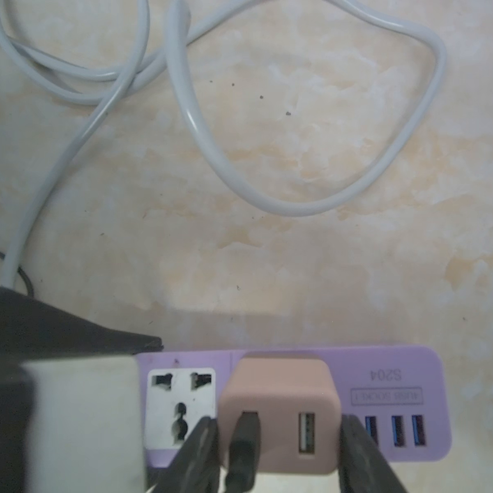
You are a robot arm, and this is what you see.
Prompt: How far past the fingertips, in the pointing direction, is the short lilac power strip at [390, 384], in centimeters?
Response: Roughly 2.3 centimeters.

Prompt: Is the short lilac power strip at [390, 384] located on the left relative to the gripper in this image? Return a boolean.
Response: False

